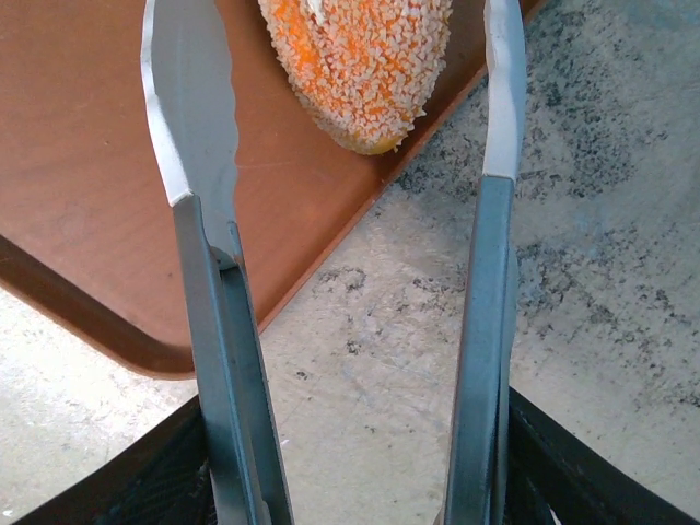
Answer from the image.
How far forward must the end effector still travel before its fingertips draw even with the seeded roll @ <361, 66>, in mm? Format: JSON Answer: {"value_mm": 72}
